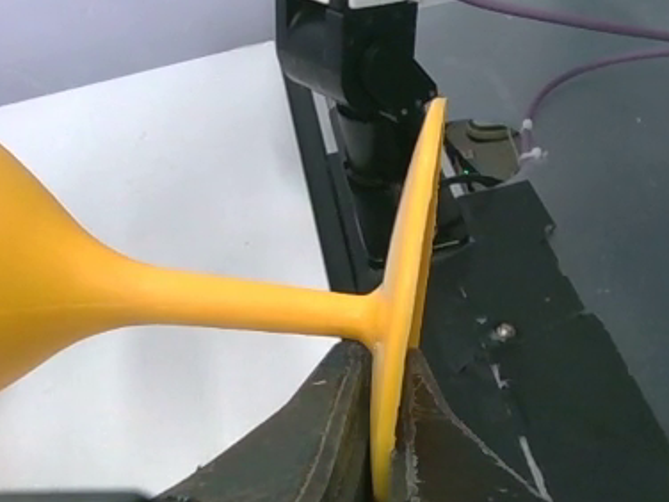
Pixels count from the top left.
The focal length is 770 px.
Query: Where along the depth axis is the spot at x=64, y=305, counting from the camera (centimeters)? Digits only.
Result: 13.3
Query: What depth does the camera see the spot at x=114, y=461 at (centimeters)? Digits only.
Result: 44.0
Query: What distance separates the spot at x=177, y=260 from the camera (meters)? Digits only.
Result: 0.560
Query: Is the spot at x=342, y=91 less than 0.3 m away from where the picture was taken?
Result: No.
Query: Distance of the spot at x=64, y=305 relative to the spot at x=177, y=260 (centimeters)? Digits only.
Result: 43.2
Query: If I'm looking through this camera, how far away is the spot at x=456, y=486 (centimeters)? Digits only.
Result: 7.9
